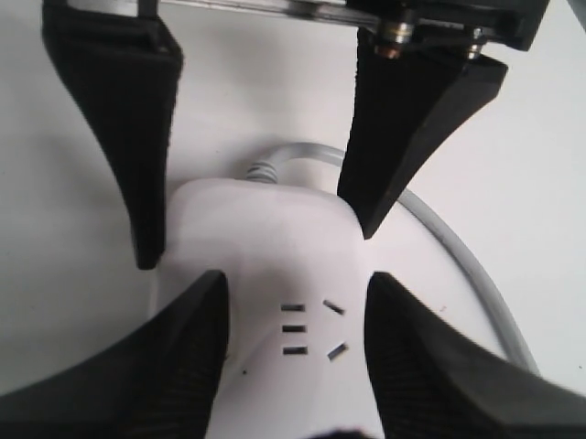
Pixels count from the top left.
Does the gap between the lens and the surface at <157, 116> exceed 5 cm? Yes.
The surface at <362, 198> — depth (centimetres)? 16.7 cm.
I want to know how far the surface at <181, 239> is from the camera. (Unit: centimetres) 14.0 cm.
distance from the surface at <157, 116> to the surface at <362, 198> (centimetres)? 8.8 cm.
